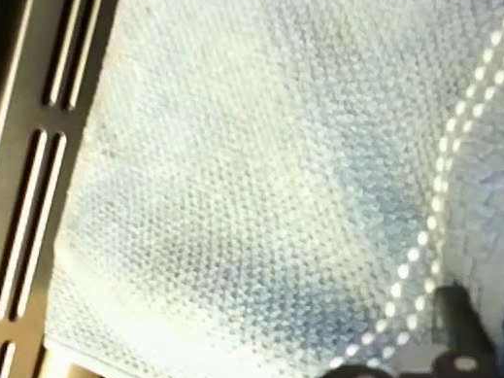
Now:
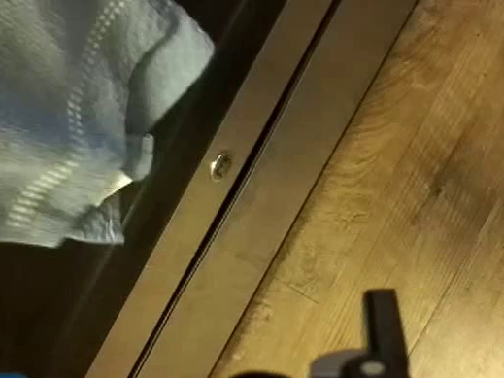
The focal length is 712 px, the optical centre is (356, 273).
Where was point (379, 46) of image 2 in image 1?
hidden
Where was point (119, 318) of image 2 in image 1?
out of view
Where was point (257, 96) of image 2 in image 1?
hidden
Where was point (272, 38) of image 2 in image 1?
hidden
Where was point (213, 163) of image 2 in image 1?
hidden
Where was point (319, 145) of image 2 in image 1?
hidden
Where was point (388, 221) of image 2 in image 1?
hidden
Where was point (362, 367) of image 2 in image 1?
on the gripper
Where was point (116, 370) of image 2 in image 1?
out of view
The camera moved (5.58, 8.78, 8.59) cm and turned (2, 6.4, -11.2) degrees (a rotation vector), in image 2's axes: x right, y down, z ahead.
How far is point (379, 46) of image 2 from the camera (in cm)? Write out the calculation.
Same point in image 1: hidden, so can't triangulate
Depth by eye: about 93.6 cm
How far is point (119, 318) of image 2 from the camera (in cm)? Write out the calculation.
Same point in image 1: out of view, so can't triangulate
Depth by eye: about 72.5 cm
